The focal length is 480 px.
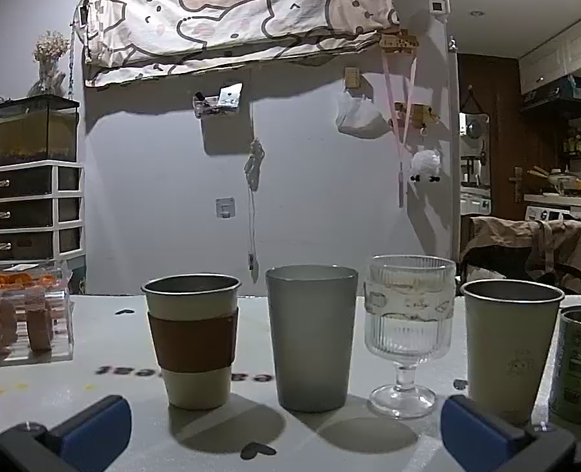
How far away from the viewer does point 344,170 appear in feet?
4.438

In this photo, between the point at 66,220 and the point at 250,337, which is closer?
the point at 250,337

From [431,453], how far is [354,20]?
1.237 meters

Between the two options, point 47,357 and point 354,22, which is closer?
point 47,357

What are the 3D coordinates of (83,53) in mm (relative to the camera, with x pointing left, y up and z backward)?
(657, 597, -1364)

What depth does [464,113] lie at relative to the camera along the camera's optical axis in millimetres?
3311

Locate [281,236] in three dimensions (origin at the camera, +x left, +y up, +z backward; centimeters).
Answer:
(2.5, -0.3, -138.8)

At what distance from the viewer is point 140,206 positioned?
1.415m

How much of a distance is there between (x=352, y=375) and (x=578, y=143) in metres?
3.387

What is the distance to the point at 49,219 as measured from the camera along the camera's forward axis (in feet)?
4.008

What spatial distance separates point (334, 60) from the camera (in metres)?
1.323

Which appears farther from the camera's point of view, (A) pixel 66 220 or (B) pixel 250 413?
(A) pixel 66 220

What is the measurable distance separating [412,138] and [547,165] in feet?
8.207

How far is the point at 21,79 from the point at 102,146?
428mm

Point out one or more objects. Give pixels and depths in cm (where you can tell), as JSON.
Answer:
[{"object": "beige cup", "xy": [510, 349], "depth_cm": 31.5}, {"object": "stemmed glass", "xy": [409, 333]}, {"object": "grey tumbler", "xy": [312, 336], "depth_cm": 35.8}, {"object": "sleeved cup", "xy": [193, 339], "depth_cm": 36.1}]

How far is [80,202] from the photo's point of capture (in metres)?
1.414

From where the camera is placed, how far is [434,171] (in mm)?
1285

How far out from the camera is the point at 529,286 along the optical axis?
1.180ft
